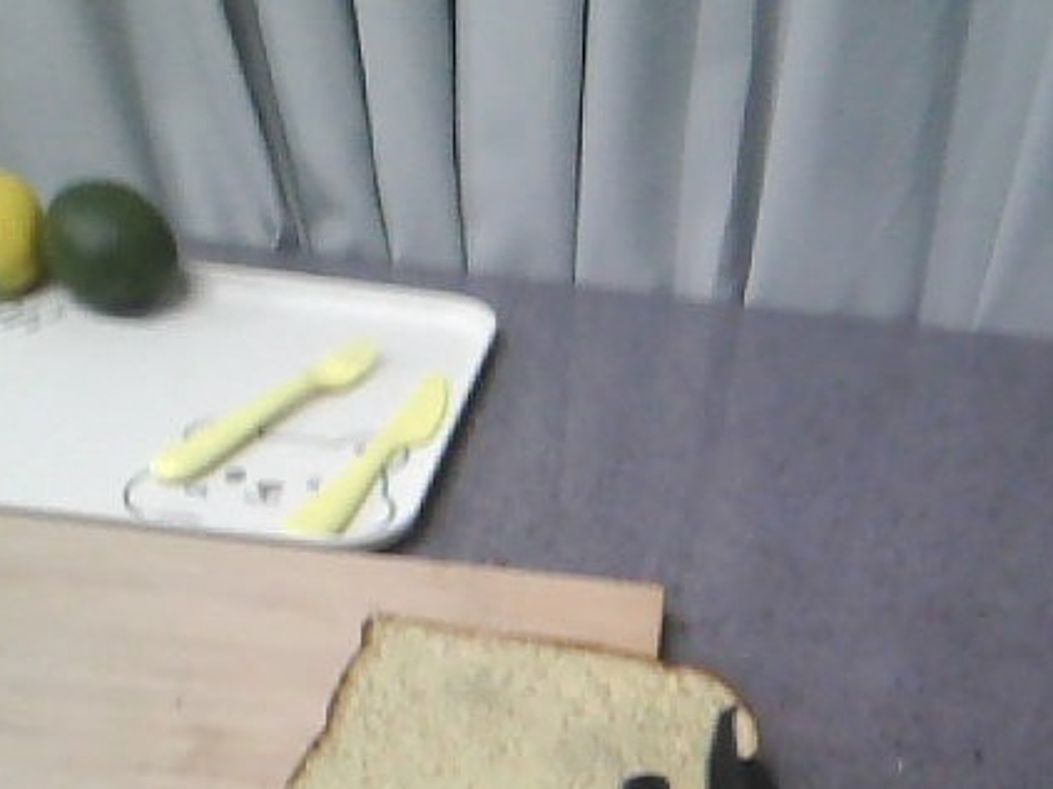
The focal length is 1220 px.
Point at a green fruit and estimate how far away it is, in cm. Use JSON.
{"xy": [105, 235], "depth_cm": 64.6}
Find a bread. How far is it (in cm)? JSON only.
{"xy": [461, 780], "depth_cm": 37.5}
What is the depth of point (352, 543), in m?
0.504
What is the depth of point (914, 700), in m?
0.478
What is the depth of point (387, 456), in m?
0.575
